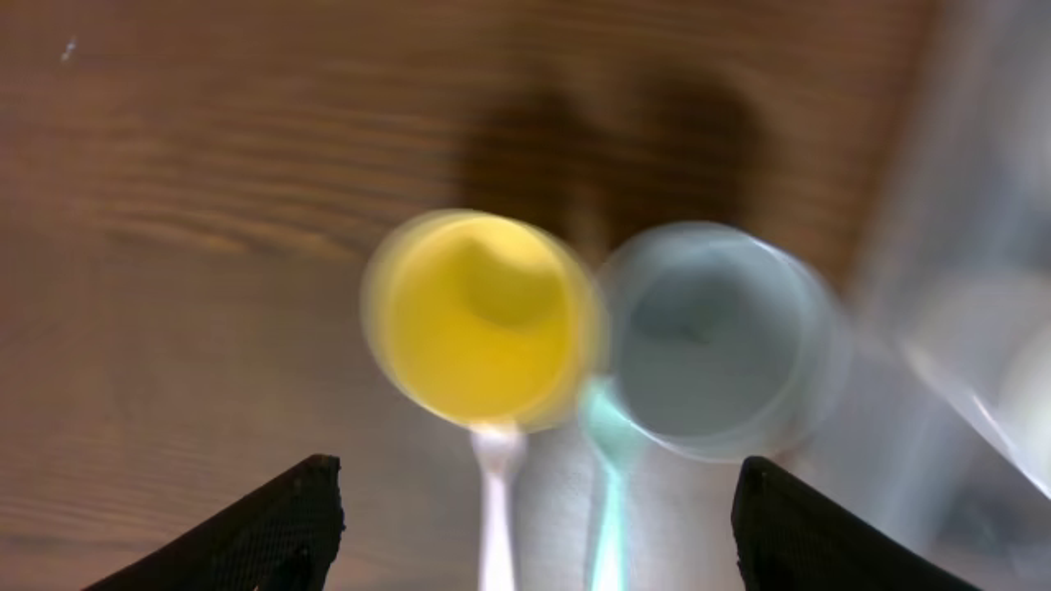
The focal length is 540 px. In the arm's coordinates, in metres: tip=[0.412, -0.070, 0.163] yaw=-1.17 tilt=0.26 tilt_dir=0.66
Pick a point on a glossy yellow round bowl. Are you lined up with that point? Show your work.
Glossy yellow round bowl: at (513, 361)
Where the gripper would land: (551, 296)
Error right in the picture ≈ -0.013 m
Error up in the picture ≈ -0.018 m
Picture right, in the arm's axes = (cos(yaw), sin(yaw)) = (cos(-1.17), sin(-1.17)) = (0.390, -0.921)
Picture up, in the arm's axes = (-sin(yaw), cos(yaw)) = (0.921, 0.390)
Move = error right * picture right + error up * picture up = -0.013 * (0.390, -0.921) + (-0.018) * (0.921, 0.390) = (-0.022, 0.005) m
New position = tip + move = (0.412, -0.070) + (-0.022, 0.005) = (0.390, -0.065) m
Length of the move = sqrt((-0.022)^2 + 0.005^2) = 0.023 m
Lined up (within 0.02 m)? 0.023 >= 0.02, so no
